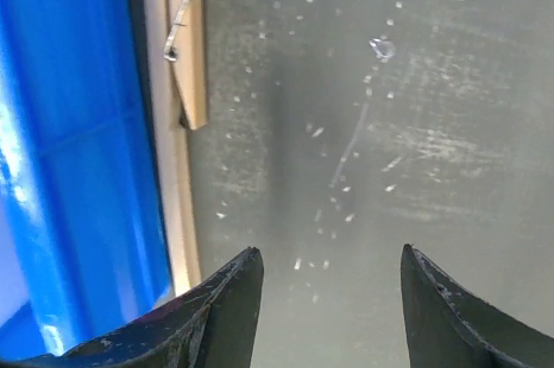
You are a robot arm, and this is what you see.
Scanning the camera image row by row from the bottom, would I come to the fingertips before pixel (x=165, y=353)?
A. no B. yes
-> A.
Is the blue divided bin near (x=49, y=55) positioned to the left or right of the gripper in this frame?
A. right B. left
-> B.
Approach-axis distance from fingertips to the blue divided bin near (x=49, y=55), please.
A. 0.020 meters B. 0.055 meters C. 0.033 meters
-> C.
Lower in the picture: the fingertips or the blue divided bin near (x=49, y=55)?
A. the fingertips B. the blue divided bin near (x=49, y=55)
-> A.
